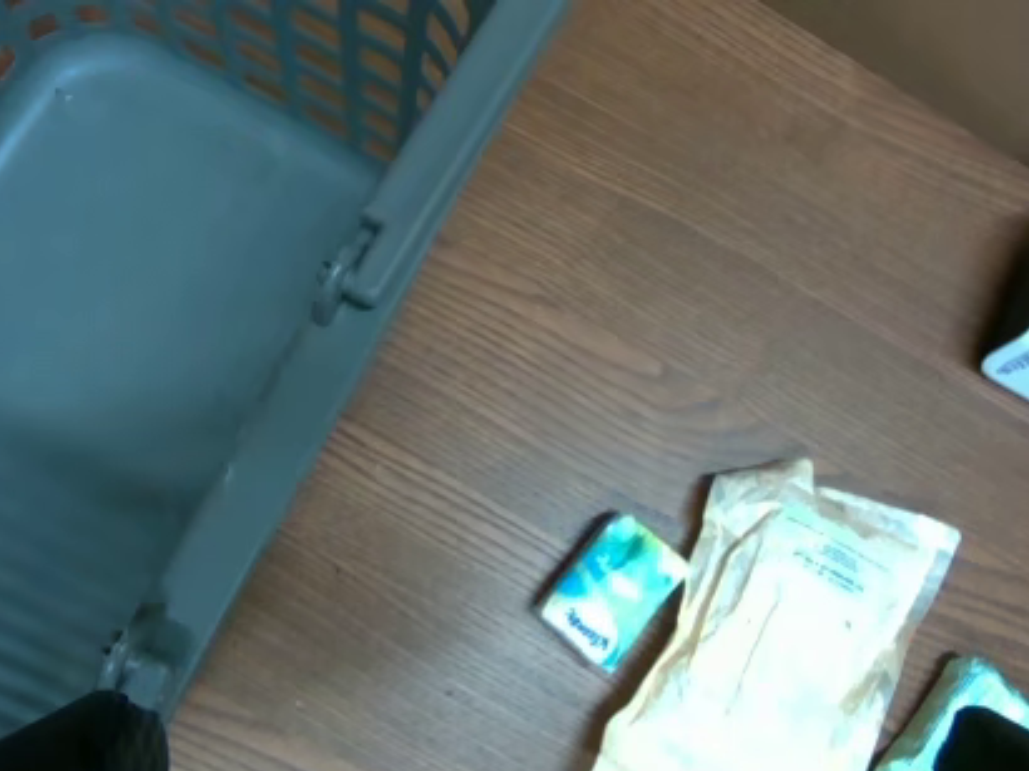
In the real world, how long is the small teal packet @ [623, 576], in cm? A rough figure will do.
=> Around 7 centimeters, longest side.
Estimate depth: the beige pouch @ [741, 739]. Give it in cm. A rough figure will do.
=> That's 44 centimeters.
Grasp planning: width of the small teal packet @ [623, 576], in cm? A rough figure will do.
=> 5 centimeters, roughly.
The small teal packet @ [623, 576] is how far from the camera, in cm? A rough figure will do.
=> About 44 centimeters.
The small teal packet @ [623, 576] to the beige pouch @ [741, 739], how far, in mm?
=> roughly 108 millimeters
